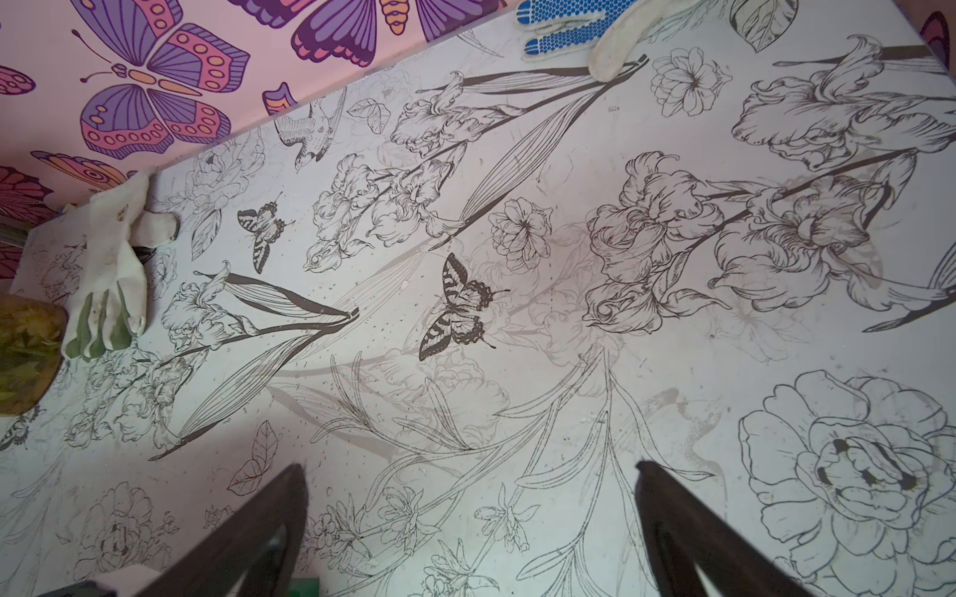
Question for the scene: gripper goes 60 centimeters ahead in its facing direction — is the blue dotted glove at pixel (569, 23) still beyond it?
no
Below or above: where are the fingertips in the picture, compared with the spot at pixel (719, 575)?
above
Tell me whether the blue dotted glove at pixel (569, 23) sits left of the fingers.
no
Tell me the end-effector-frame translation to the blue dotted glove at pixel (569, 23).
right 9.3 centimeters / up 15.9 centimeters / forward 33.7 centimeters
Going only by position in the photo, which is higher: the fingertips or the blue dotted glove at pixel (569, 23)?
the blue dotted glove at pixel (569, 23)
